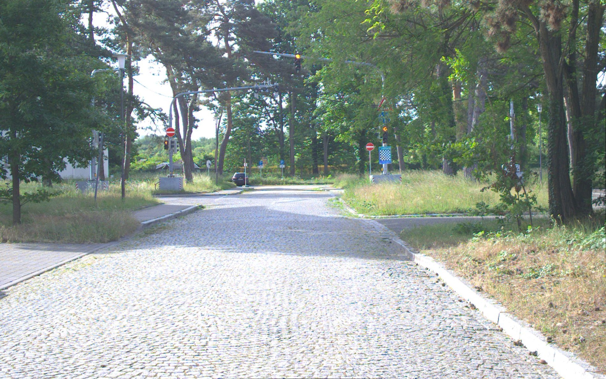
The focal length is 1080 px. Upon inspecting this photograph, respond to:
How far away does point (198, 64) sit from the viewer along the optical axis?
77285 millimetres

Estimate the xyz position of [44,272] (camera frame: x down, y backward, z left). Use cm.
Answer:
(141, -1769, 420)

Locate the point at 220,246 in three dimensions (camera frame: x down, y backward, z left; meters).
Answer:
(1.21, -21.71, 1.62)

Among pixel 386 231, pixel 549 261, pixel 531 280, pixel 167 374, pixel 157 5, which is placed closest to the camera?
pixel 167 374

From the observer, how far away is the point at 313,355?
29.3ft

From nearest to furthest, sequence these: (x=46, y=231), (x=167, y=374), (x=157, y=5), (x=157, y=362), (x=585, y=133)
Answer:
(x=167, y=374), (x=157, y=362), (x=585, y=133), (x=46, y=231), (x=157, y=5)

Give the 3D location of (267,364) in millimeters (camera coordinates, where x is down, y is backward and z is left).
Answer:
(1392, -8471, 264)

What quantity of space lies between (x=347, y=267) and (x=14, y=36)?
39.4ft

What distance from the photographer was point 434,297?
43.1 ft

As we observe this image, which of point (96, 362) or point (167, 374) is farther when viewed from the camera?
point (96, 362)

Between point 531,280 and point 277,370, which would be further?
point 531,280

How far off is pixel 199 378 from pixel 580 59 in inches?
620

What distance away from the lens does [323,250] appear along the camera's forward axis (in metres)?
20.1

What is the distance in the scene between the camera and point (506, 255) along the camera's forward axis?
1536 cm

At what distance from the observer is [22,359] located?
9032mm

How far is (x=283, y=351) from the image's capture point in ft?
29.7

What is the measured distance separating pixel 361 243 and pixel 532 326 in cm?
1276

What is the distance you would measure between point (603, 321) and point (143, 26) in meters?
62.4

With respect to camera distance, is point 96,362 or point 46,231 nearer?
point 96,362

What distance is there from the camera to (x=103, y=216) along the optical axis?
28.8 meters

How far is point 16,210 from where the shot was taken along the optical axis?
31.5m

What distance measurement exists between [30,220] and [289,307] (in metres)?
16.3

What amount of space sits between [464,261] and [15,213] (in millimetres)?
18801
